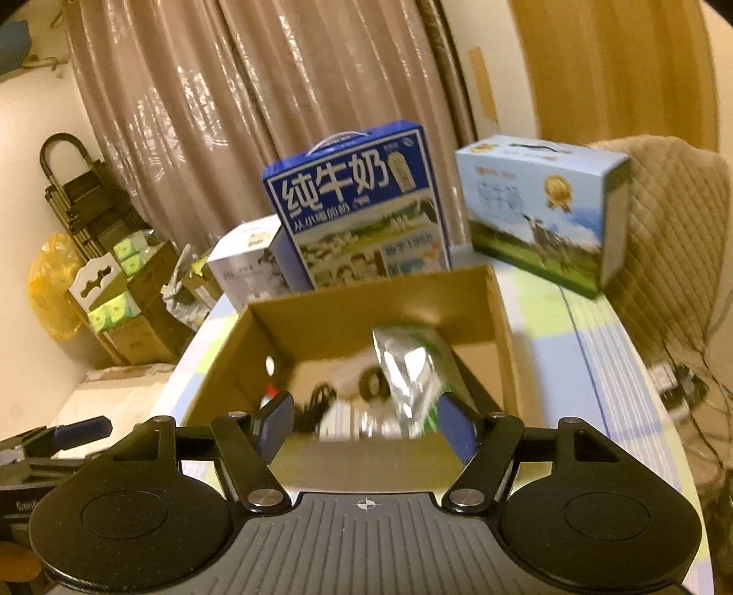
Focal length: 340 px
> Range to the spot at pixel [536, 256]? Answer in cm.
50.4 cm
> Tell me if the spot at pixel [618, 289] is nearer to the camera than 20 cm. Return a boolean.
false
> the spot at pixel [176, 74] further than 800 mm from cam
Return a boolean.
true
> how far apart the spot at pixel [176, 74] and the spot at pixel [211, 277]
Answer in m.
1.075 m
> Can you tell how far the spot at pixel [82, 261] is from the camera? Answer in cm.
122.0 cm
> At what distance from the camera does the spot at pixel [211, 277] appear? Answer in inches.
44.8 in
